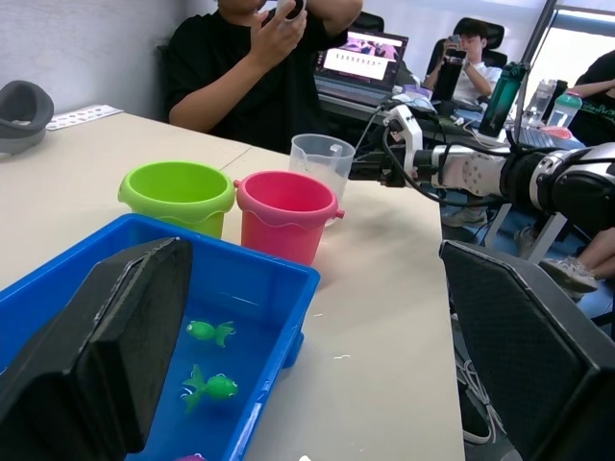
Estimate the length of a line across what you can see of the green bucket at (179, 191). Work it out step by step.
Real size: about 10.6 cm
Endpoints: (127, 175), (231, 207)
Apparent size = sqrt((231 - 127)^2 + (207 - 175)^2) = 109 px
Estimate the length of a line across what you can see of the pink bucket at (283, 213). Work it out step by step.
Real size: about 9.0 cm
Endpoints: (237, 200), (324, 225)
Apparent size = sqrt((324 - 237)^2 + (225 - 200)^2) = 91 px
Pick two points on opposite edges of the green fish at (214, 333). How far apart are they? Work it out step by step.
Real size: about 3.2 cm
Endpoints: (189, 333), (229, 334)
Apparent size = sqrt((229 - 189)^2 + (334 - 333)^2) = 40 px
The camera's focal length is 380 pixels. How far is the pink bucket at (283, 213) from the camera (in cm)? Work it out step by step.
Depth = focal length * real size / apparent size = 380 * 9.0 / 91 = 37.6 cm
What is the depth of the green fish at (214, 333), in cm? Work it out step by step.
Depth = focal length * real size / apparent size = 380 * 3.2 / 40 = 30.4 cm
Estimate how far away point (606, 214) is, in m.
0.33
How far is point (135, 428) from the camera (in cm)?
6.4
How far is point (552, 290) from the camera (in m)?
0.07
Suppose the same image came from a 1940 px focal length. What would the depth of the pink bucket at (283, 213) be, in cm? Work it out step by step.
Depth = focal length * real size / apparent size = 1940 * 9.0 / 91 = 191.9 cm
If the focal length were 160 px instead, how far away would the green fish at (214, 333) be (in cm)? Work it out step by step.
Depth = focal length * real size / apparent size = 160 * 3.2 / 40 = 12.8 cm
